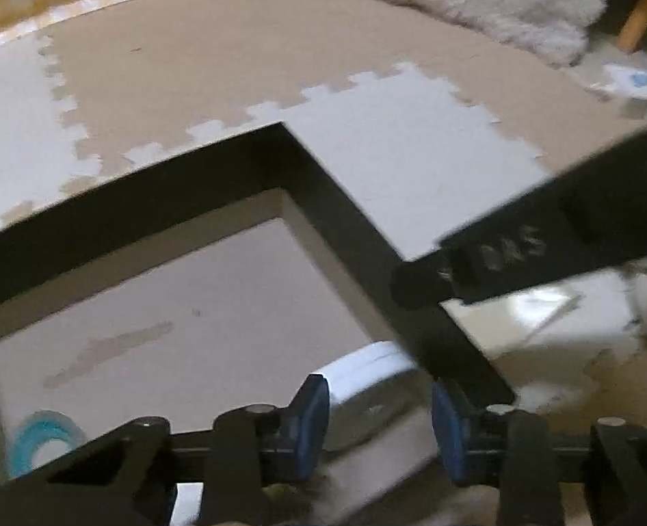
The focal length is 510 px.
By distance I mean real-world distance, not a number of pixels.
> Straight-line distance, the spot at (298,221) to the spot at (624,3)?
About 57 cm
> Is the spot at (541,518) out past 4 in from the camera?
No
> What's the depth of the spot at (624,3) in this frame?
About 52 cm
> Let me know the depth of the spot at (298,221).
About 27 cm
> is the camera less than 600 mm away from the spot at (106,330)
Yes
